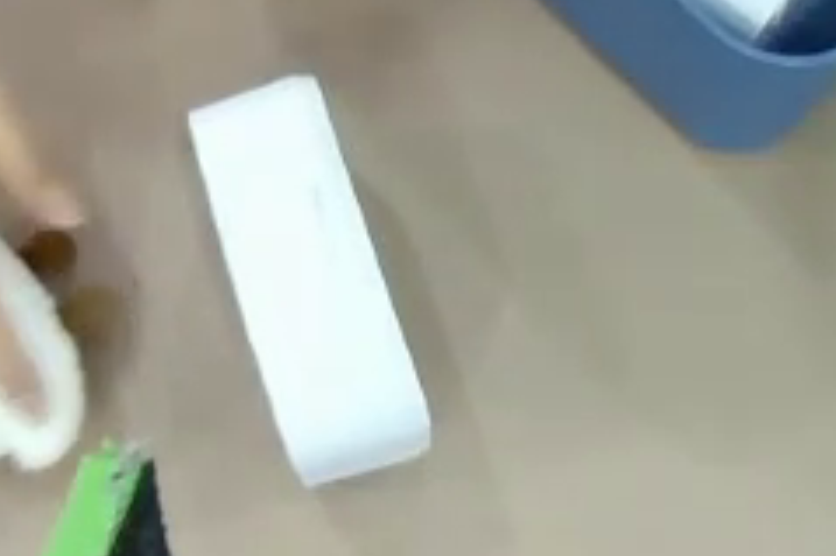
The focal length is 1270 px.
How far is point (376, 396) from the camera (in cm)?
39.7
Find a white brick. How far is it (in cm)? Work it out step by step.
Pixel: (309, 281)
Edge pixels: (243, 91), (369, 469)
Span in pixels = sqrt((369 - 243)^2 + (469 - 91)^2) = 398 px
Real span ≈ 13.6 cm
Distance from the camera = focal length * real span / span in pixels = 1270 * 13.6 / 398 = 43.4 cm
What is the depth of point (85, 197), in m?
0.488
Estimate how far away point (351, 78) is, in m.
0.516
